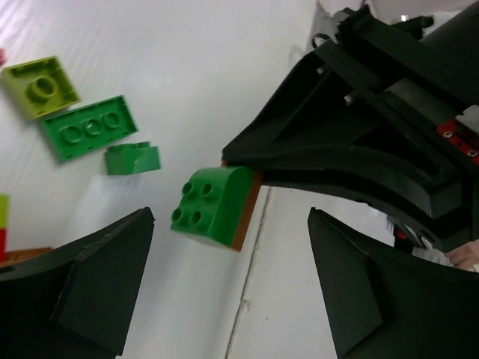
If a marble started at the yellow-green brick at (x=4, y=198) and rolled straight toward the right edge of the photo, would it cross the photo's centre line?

Yes.

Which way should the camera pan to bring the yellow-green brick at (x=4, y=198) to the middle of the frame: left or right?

Left.

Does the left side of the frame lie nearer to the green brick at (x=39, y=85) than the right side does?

Yes.

